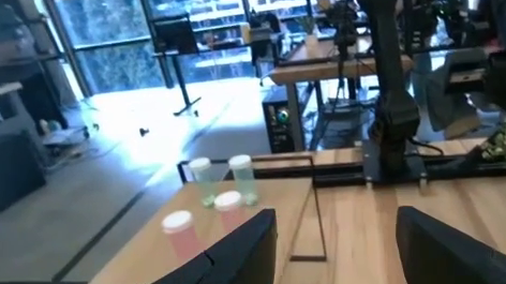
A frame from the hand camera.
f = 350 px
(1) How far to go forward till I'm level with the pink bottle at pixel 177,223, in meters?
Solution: 0.18 meters
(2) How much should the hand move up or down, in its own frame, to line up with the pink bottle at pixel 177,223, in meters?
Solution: down 0.11 meters
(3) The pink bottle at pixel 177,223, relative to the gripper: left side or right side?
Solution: left
